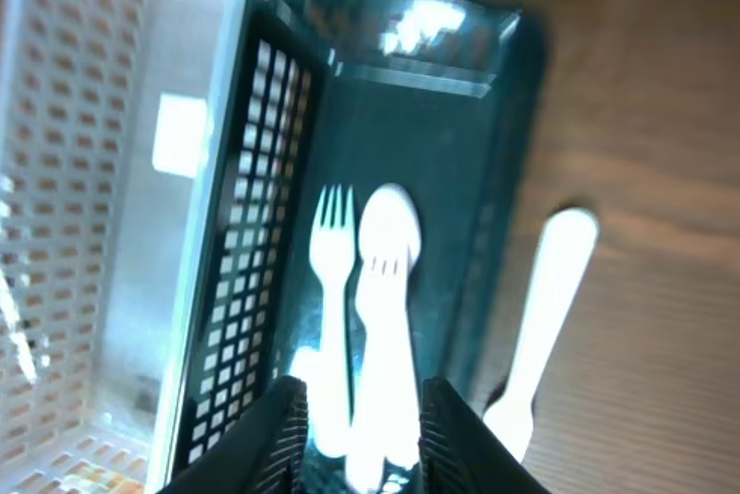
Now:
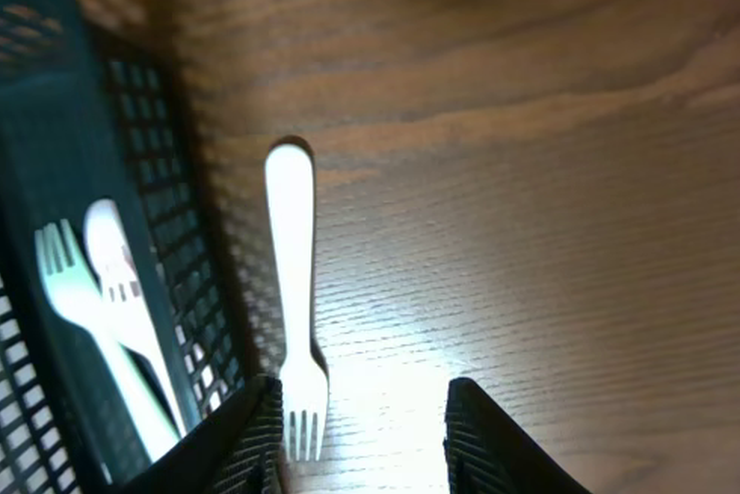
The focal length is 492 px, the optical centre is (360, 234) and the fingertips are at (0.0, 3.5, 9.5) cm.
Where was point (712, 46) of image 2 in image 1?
out of view
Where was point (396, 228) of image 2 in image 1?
[627, 315]
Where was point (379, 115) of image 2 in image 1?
[663, 216]
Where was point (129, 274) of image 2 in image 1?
[400, 255]
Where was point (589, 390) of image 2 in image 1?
out of view
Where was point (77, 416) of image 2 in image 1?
[270, 351]
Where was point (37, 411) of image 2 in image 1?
[256, 330]
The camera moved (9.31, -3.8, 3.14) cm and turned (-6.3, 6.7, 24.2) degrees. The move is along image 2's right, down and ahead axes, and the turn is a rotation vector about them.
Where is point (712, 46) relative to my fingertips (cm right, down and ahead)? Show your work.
Match in image 1: out of view, so can't triangulate
Depth by eye ≈ 20.9 cm
Right of the camera ≈ 15.1 cm
Down from the camera ≈ -8.1 cm
From the fingertips = (right, down, depth) − fingertips = (15.1, -8.1, 20.9) − (0.0, 3.5, 9.5) = (15.1, -11.6, 11.4) cm
Would closing now pinch that exact spot? no
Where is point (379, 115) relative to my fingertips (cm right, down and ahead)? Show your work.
Match in image 1: (663, 216)
Lens distortion: small
Without the rotation = (663, 216) rotated by (6.3, -6.7, -24.2) degrees = (553, 58)
Disparity in x = 553 − 379 = 174 px
Pixels from centre = 553 − 360 = 193 px
Depth = (focal length × move right − pixels from centre × move ahead) ÷ disparity = (492 × 9.31 − 193 × 3.14) ÷ 174 = (4580.52 − 606.02) ÷ 174 = 3974.5 ÷ 174 = 22.8 cm
Right of the camera = (x − centre x) × depth ÷ focal length = (379 − 360) × 22.8 ÷ 492 = 0.9 cm
Down from the camera = (y − centre y) × depth ÷ focal length = (115 − 234) × 22.8 ÷ 492 = -5.5 cm
From the fingertips = (right, down, depth) − fingertips = (0.9, -5.5, 22.8) − (0.0, 3.5, 9.5) = (0.9, -9.0, 13.3) cm
Would closing now pinch that exact spot? no
